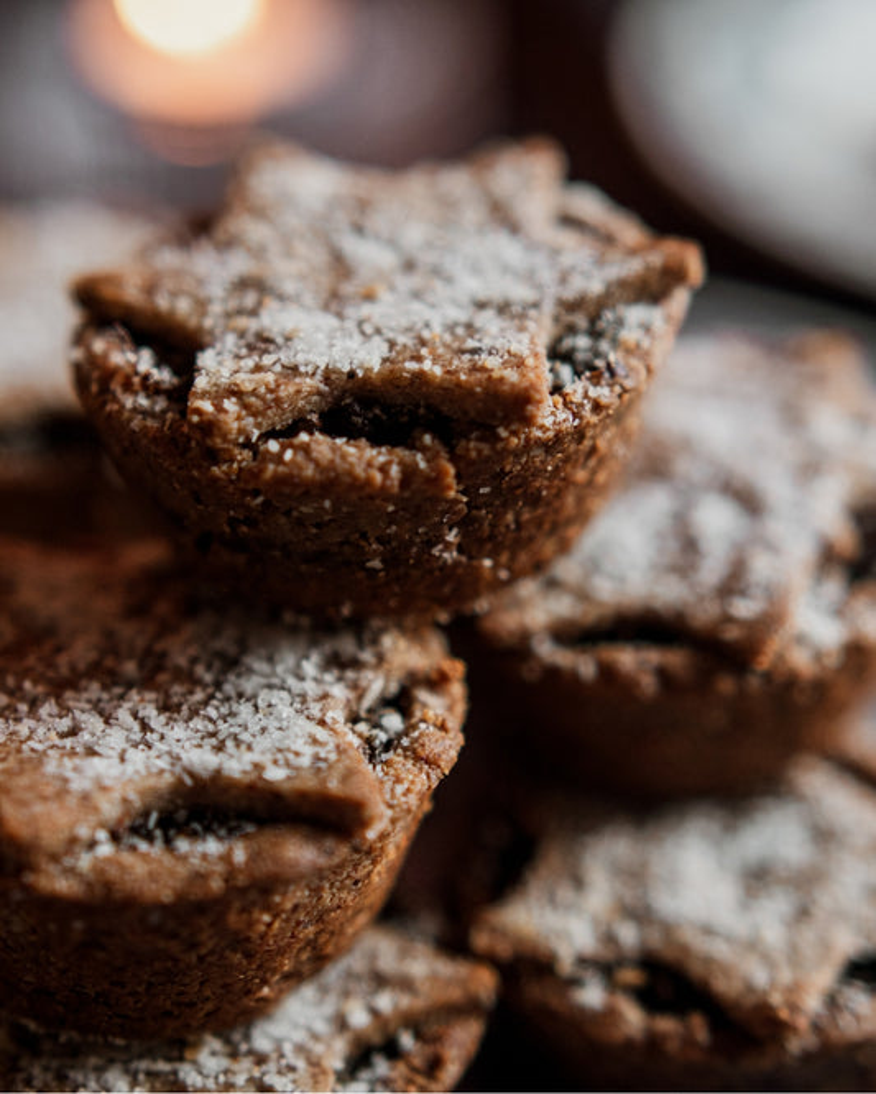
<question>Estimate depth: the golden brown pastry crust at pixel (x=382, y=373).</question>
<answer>approx. 16.0cm</answer>
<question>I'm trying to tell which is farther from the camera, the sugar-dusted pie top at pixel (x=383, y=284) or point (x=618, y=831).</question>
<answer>point (x=618, y=831)</answer>
